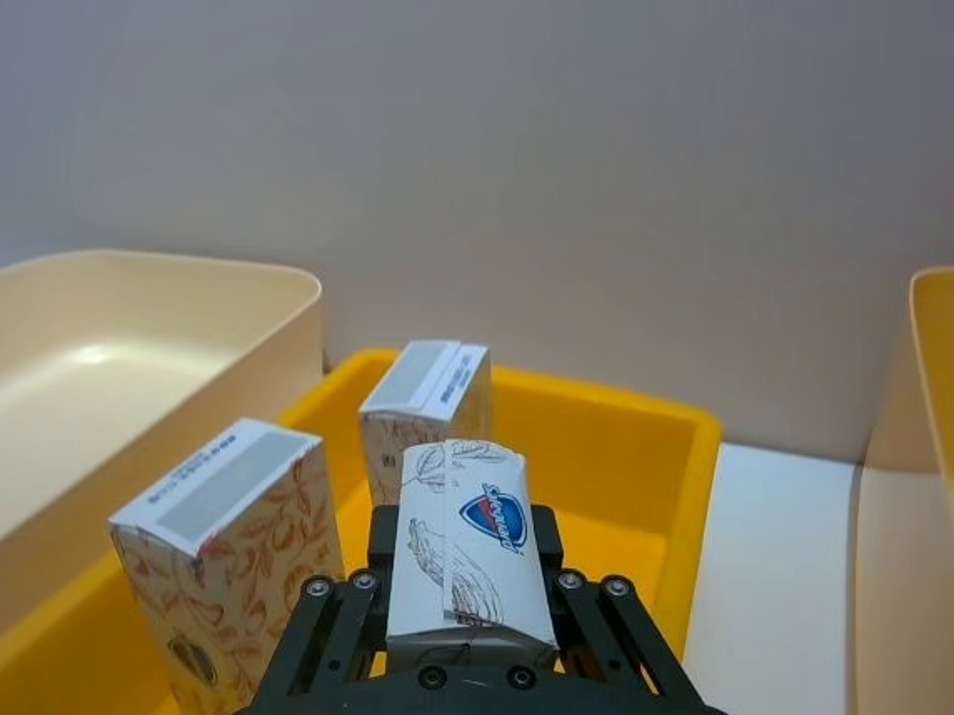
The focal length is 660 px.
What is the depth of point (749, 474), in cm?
36.3
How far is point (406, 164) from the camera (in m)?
0.39
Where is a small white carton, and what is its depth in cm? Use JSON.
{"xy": [466, 579], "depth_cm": 14.1}
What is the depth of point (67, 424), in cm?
42.6
